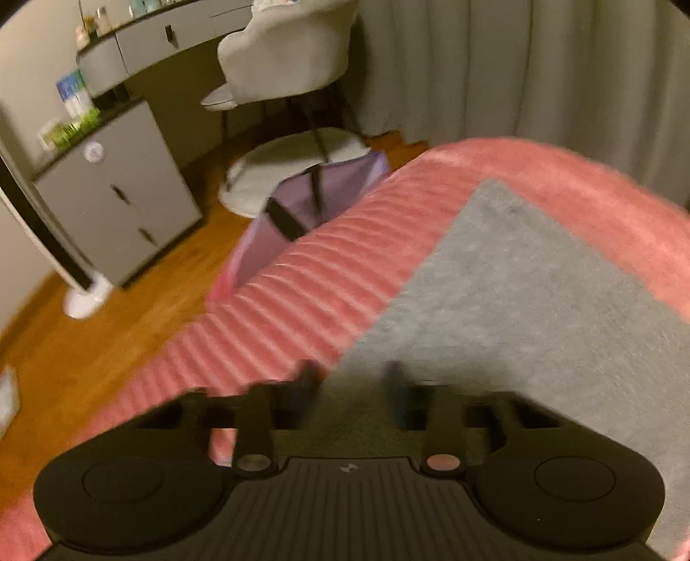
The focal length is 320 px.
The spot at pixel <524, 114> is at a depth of 708 millimetres.
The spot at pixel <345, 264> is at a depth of 195 millimetres.
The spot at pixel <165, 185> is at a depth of 858 millimetres.
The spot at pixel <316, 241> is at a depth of 217 millimetres.
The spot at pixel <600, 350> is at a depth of 135 millimetres.
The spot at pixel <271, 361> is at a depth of 161 millimetres.
